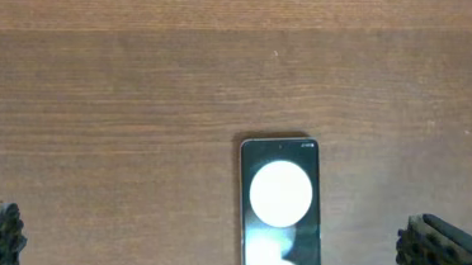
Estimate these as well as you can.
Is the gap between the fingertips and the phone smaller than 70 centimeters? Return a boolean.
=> True
